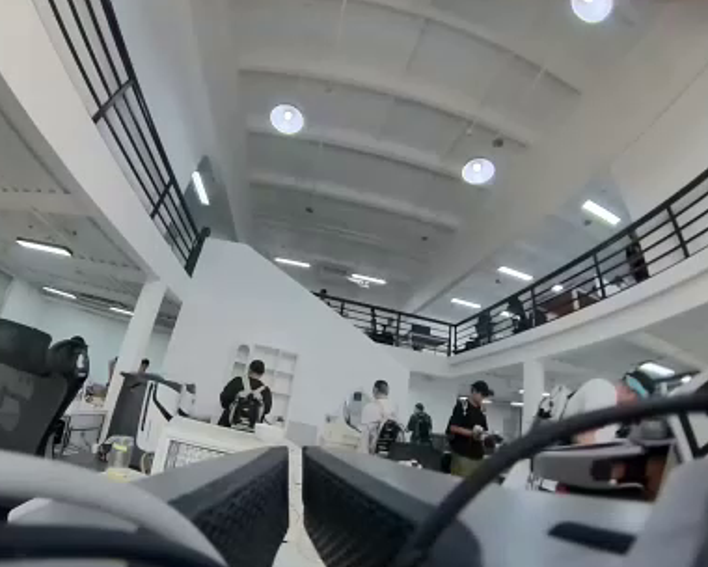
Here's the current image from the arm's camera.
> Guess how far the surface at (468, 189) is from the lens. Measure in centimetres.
581.0
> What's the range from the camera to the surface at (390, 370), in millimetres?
4663
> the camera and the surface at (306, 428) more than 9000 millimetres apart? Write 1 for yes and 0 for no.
0
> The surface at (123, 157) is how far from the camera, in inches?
90.3
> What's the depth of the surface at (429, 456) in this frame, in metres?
2.261
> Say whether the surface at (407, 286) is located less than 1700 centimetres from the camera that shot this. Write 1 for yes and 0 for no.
1
